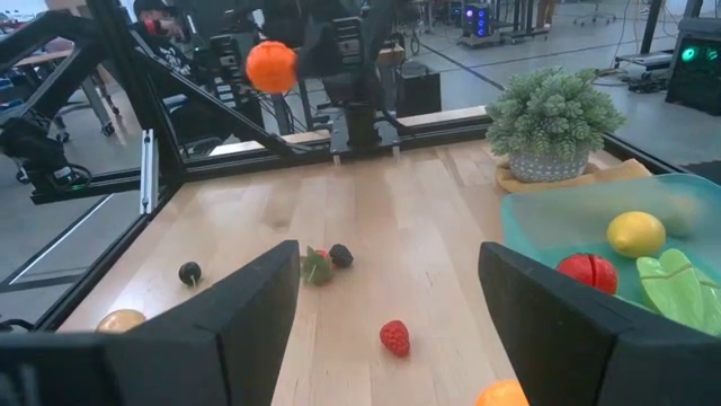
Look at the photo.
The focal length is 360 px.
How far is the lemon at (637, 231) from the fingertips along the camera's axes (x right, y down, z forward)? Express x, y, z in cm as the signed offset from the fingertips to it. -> (24.4, 1.1, 22.1)
